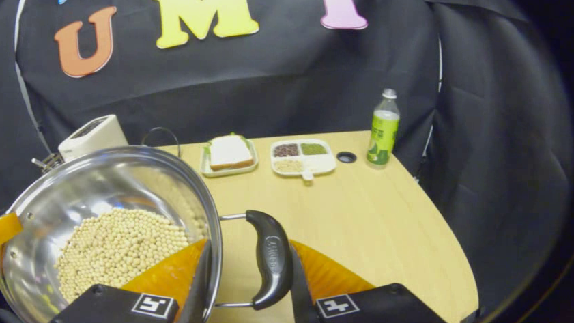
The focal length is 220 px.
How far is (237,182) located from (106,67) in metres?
0.687

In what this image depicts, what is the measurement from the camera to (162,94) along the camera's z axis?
0.650m

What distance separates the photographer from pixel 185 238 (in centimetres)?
18.6

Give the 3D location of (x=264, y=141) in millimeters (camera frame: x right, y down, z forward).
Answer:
(-68, -68, 663)

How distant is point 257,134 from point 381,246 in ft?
2.019

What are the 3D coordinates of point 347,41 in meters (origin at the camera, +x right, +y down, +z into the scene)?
(0.236, -0.470, 0.649)

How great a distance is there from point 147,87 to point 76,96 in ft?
1.062

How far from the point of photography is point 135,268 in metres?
0.148

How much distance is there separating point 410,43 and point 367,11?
222 mm

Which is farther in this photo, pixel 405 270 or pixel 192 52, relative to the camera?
pixel 192 52

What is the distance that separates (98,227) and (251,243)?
245 millimetres

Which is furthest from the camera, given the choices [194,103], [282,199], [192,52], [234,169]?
[194,103]

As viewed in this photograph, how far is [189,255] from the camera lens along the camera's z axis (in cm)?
11.0

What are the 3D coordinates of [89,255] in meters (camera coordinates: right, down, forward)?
(-0.208, 0.123, 0.144)

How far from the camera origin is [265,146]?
0.638m

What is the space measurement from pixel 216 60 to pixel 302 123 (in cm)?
40.3

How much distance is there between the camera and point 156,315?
0.159ft

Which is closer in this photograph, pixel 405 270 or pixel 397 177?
pixel 405 270

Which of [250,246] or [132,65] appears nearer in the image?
[250,246]

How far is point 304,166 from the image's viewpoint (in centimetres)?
52.7

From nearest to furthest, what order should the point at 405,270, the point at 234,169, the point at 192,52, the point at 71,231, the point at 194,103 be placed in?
the point at 71,231 < the point at 405,270 < the point at 234,169 < the point at 192,52 < the point at 194,103

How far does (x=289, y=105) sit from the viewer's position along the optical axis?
765 millimetres

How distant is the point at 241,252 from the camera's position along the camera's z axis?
332mm
